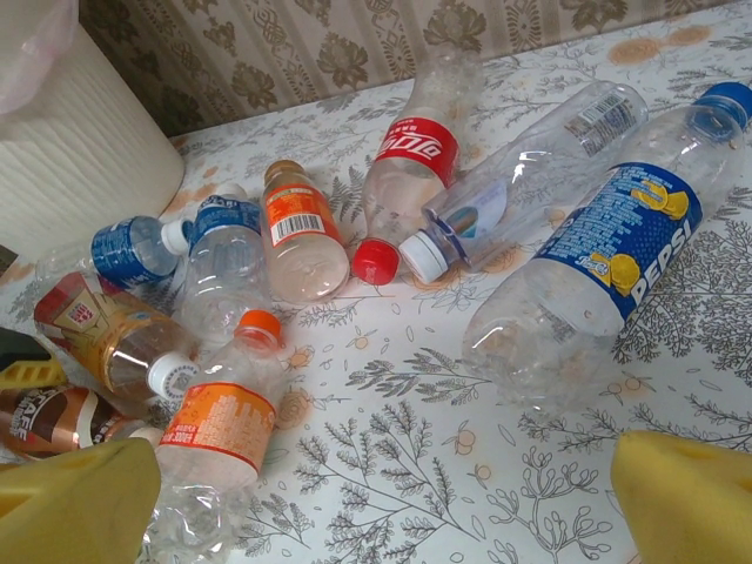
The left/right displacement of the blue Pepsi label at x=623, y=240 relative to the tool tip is 11.8 cm right.
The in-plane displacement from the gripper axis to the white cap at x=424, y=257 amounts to 2.9 cm right and 3.8 cm down.
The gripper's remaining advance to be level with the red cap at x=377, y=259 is 20.9 cm.
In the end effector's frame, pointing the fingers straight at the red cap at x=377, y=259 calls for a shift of 0.1 cm left and 4.2 cm down.
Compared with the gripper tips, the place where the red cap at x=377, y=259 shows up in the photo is higher.
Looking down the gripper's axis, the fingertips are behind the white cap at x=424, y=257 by 20.0 cm.
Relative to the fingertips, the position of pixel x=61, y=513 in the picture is lower.
